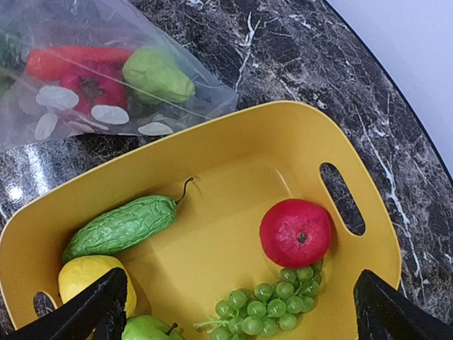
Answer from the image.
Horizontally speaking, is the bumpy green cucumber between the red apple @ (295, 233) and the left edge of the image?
Yes

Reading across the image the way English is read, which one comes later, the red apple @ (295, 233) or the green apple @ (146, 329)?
The red apple

